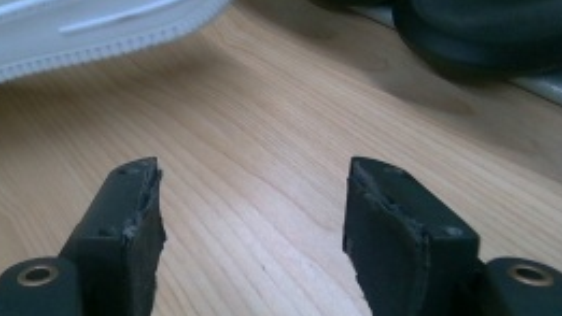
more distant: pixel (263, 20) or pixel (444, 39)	pixel (263, 20)
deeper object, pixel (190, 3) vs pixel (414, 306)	pixel (190, 3)
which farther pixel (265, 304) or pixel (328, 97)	pixel (328, 97)
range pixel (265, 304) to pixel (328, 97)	119 mm
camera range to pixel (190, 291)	204 mm
